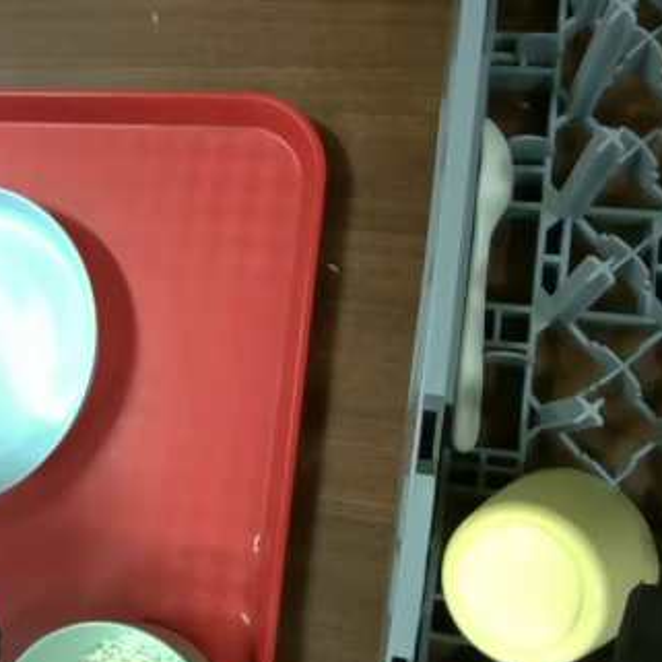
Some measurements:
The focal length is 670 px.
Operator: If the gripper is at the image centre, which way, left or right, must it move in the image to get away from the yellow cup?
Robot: Left
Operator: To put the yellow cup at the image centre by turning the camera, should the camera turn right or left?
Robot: Right
